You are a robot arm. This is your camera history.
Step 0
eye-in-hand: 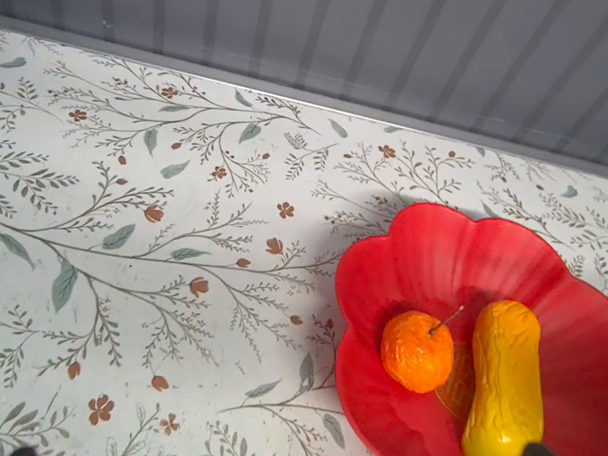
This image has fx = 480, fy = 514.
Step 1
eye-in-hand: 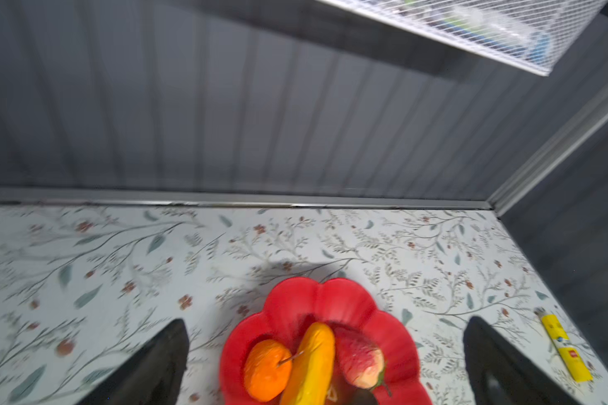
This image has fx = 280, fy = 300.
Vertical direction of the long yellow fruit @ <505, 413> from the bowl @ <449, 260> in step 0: down
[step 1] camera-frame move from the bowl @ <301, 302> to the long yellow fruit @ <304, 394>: 10mm right, 55mm down and 83mm back
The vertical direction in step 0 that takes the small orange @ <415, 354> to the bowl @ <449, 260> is up.
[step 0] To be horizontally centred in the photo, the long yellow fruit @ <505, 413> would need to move left.
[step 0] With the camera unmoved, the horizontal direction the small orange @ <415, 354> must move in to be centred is left.
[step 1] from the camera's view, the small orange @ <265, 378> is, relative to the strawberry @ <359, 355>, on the left.
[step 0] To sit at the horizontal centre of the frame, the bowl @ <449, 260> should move left.
